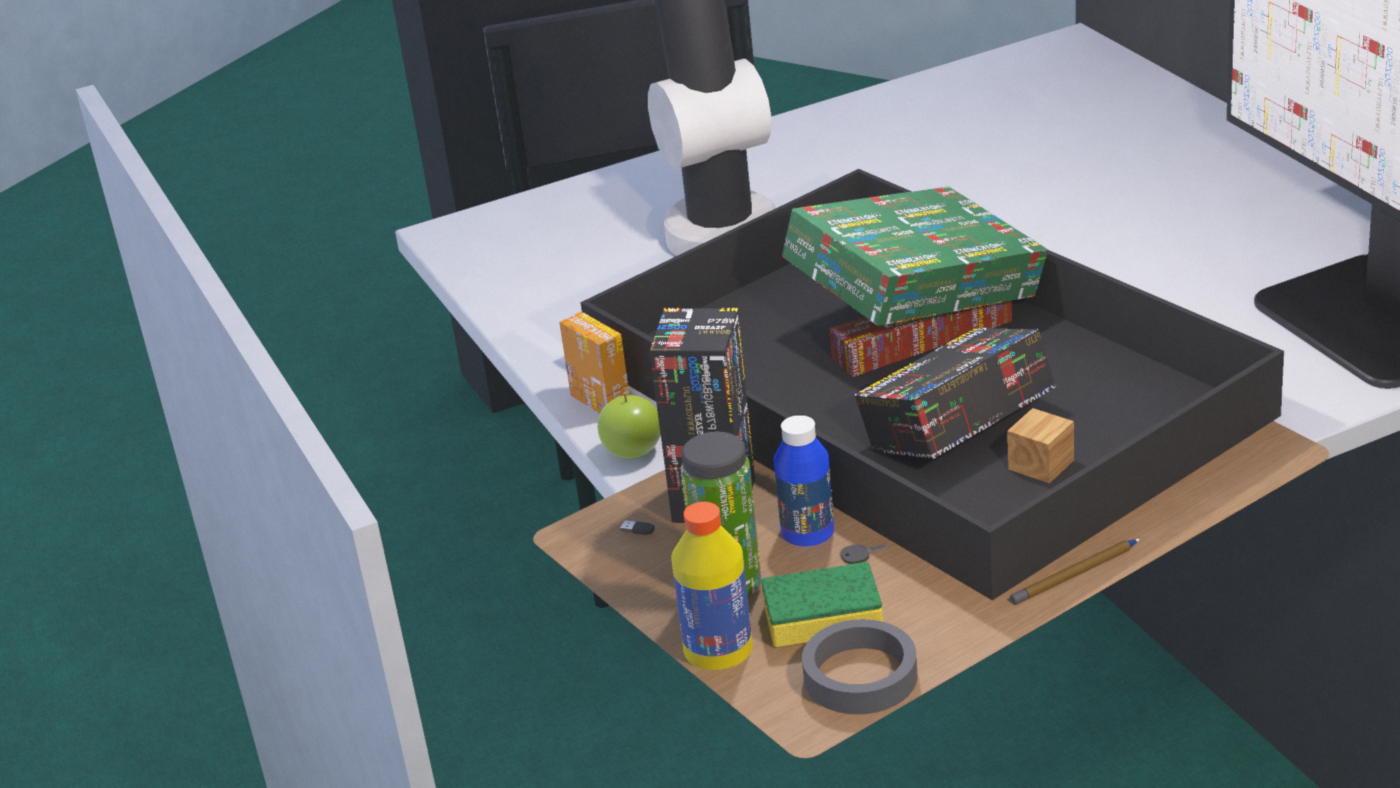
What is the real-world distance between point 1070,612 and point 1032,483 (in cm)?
138.0

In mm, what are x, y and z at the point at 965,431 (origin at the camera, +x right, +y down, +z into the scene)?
(254, 36, 2098)

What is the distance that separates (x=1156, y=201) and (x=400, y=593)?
1596mm

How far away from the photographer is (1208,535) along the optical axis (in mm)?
3096

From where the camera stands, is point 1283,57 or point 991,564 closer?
point 991,564

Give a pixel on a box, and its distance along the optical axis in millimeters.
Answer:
(913, 254), 2213 millimeters

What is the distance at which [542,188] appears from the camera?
271.9 cm

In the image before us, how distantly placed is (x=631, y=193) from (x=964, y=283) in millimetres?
588

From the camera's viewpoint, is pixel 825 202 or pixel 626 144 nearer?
pixel 825 202

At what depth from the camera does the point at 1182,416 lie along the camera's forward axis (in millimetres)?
2030

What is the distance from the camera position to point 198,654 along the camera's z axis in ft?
11.62

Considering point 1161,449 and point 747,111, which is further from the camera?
point 747,111

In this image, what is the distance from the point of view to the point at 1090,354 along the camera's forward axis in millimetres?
2264

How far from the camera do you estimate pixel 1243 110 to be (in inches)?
92.95

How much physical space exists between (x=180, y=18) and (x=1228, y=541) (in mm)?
3327

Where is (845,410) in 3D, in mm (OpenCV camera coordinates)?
(147, 17, 2221)

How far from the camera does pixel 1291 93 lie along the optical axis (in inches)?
89.50

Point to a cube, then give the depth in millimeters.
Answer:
(1040, 445), 2063 millimeters

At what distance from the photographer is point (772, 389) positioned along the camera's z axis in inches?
89.30
